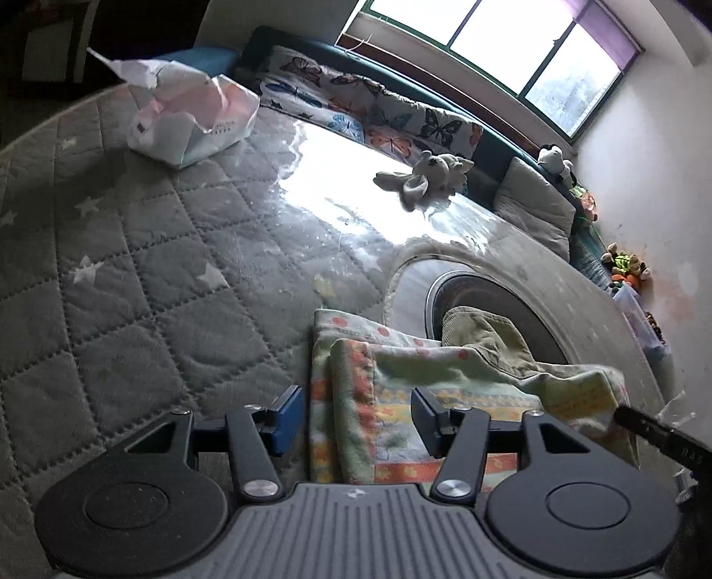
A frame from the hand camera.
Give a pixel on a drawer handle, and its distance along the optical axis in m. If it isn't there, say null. null
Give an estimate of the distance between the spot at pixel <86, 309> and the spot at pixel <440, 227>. They're about 0.380 meters apart.
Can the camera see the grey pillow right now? yes
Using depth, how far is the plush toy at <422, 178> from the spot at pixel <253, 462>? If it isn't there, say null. It comes to 0.433 meters.
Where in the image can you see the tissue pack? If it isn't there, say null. <192, 116>
